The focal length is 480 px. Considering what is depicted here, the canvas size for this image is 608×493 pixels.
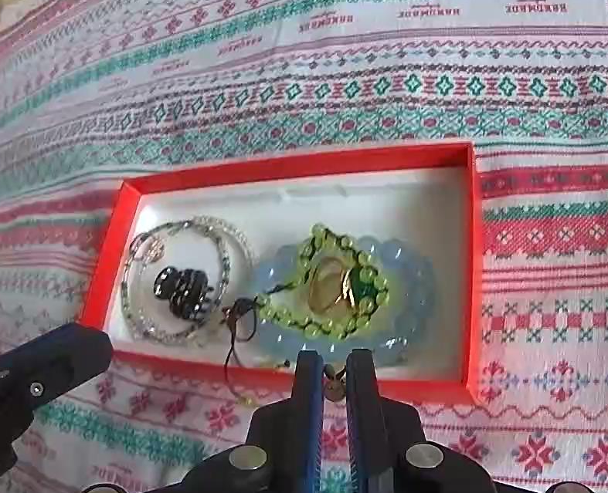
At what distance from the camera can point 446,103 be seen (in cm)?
24.4

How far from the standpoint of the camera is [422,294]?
0.564 feet

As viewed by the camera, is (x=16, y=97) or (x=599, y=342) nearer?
(x=599, y=342)

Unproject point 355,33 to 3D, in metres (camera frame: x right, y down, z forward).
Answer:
(0.033, -0.141, 0.292)

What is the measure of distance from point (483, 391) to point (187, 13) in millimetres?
377

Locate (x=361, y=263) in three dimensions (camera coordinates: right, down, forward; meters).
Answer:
(0.020, 0.006, 0.170)

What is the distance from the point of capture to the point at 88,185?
323 mm

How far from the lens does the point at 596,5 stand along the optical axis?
23.3cm

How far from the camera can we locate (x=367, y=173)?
0.657ft

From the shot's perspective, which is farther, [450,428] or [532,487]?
[450,428]

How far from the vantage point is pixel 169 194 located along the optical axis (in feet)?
0.804

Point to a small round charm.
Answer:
(334, 386)

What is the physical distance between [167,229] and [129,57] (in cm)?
25.1

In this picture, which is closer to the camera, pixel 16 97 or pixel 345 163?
pixel 345 163

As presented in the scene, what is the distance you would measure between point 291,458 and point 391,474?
18 mm

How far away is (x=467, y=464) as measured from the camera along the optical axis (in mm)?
75

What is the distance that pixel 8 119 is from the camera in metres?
0.489

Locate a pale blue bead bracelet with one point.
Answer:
[402,295]

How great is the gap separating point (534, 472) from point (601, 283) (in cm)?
8.4
